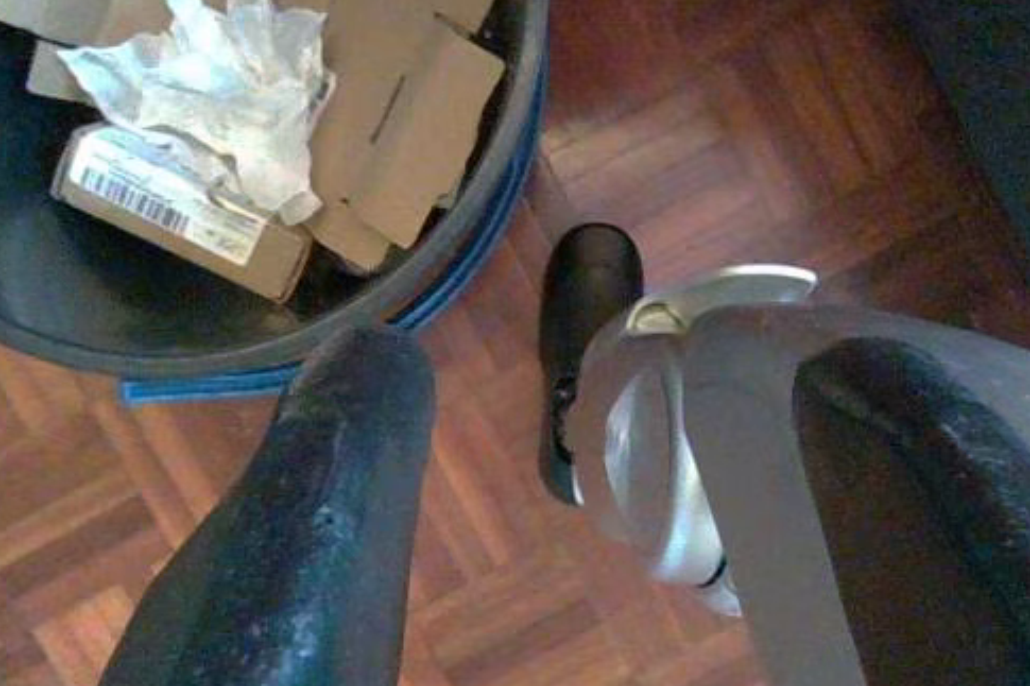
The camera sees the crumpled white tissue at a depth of 443 millimetres.
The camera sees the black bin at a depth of 350 millimetres.
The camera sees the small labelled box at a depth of 442 millimetres.
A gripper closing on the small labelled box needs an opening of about 37 millimetres.
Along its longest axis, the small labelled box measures 128 millimetres.
